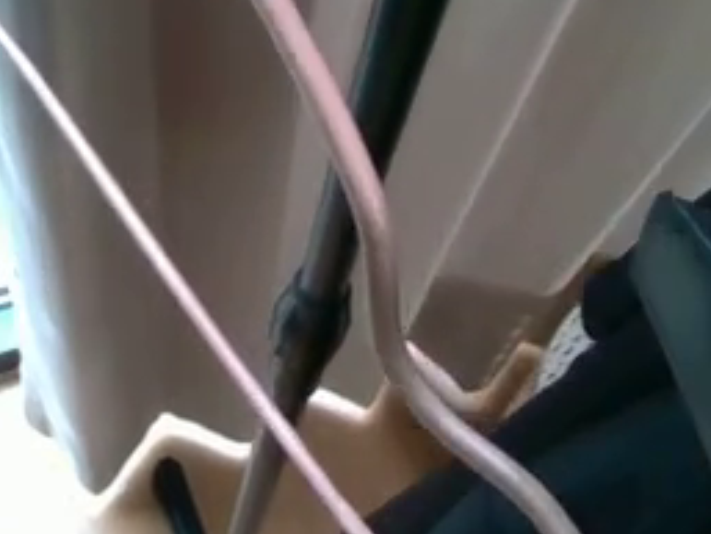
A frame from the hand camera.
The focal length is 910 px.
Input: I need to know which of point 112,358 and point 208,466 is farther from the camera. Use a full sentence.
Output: Of the two, point 112,358 and point 208,466, the farther is point 208,466.
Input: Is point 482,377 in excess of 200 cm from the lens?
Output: no
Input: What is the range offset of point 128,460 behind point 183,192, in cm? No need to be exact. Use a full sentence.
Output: Measured from the camera, point 128,460 sits behind point 183,192 by 40 cm.
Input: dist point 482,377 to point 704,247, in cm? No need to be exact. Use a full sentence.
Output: Point 704,247 lies at a distance from point 482,377 of about 110 cm.
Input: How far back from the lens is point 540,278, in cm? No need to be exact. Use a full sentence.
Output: From the viewpoint of this photo, point 540,278 is 101 cm away.
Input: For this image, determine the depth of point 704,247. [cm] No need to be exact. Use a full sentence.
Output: The distance between the lens and point 704,247 is 14 cm.
